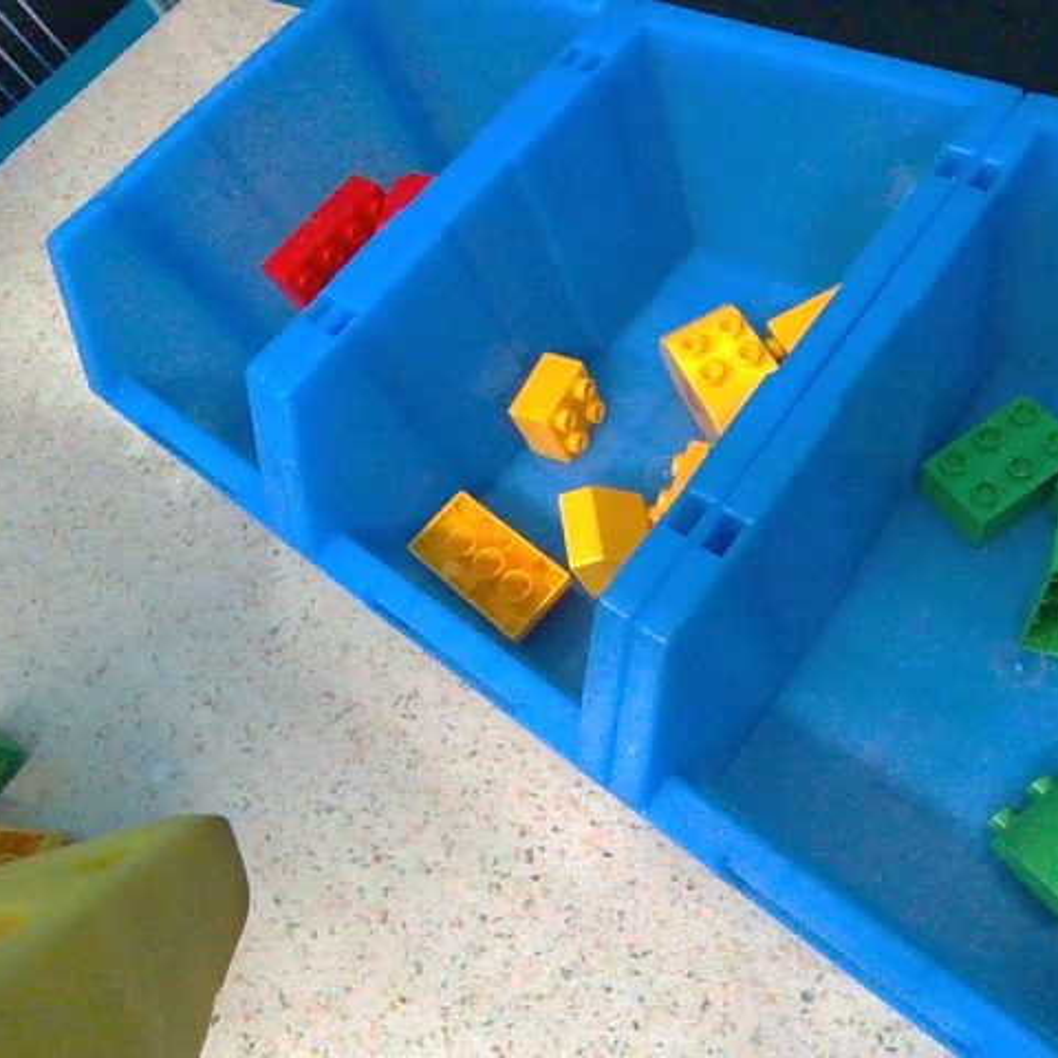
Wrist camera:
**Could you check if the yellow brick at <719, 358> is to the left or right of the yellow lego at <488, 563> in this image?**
Right.

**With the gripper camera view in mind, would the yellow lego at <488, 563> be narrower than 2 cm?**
No.

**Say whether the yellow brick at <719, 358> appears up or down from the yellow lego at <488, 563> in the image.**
Up.

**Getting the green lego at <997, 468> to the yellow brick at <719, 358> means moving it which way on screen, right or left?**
Left.

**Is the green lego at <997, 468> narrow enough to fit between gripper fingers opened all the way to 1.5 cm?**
No.

